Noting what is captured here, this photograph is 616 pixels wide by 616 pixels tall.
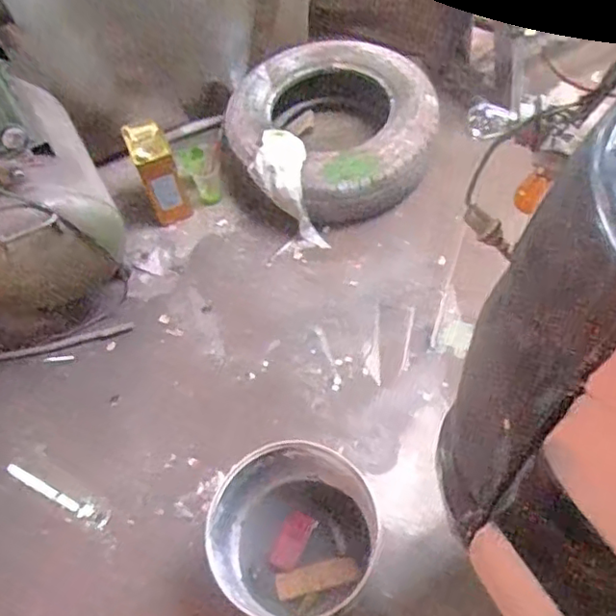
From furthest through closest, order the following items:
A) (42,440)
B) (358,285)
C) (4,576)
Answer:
1. (358,285)
2. (42,440)
3. (4,576)

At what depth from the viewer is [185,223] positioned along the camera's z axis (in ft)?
5.919

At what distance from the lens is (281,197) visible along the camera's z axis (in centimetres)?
168.4

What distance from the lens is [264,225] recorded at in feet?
5.940

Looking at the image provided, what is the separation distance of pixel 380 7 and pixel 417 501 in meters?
1.544

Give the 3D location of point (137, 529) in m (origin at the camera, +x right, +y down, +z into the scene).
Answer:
(-0.375, 0.487, 1.341)

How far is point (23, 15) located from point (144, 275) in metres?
0.742

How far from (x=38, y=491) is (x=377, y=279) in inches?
38.79

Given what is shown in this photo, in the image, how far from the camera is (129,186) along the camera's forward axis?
5.906ft

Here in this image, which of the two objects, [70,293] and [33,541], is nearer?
[33,541]

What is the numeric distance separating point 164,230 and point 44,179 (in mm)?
475

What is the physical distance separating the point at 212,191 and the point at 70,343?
0.599m

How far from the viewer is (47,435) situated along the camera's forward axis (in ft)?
4.776

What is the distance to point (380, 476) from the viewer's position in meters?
1.345

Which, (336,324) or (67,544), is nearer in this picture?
(67,544)

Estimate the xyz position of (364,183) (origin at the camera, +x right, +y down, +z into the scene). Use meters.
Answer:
(0.154, -0.340, 1.668)

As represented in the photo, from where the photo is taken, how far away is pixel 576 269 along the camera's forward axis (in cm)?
34.1

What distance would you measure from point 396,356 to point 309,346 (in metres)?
0.222

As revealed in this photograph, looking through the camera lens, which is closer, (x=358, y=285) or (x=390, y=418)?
(x=390, y=418)

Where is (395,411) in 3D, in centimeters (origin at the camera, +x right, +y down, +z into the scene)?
(20.7, 24.5, 144.9)

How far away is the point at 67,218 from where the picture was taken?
1.393 meters

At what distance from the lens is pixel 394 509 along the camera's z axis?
1.297 metres

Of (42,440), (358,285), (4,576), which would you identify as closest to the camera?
(4,576)
